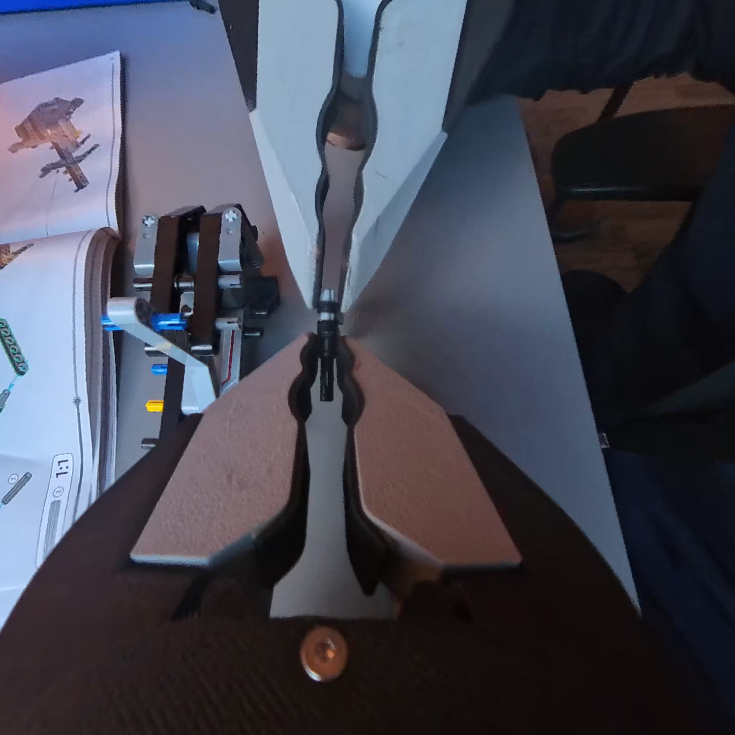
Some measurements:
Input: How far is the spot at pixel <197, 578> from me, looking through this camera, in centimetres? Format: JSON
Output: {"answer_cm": 5.9}
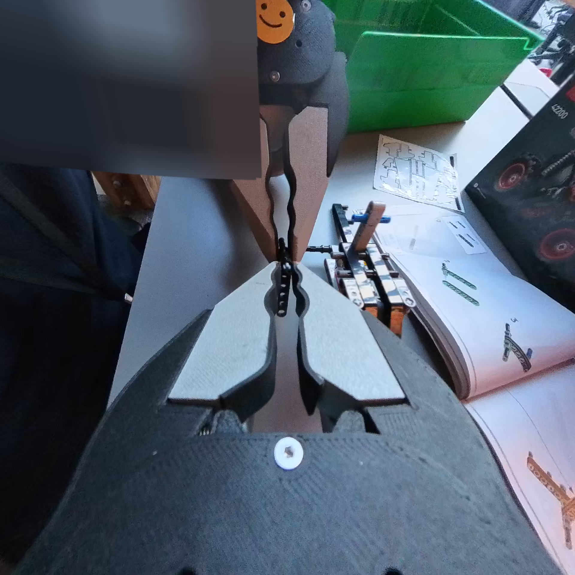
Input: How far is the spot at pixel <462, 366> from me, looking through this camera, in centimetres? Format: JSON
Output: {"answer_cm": 17.5}
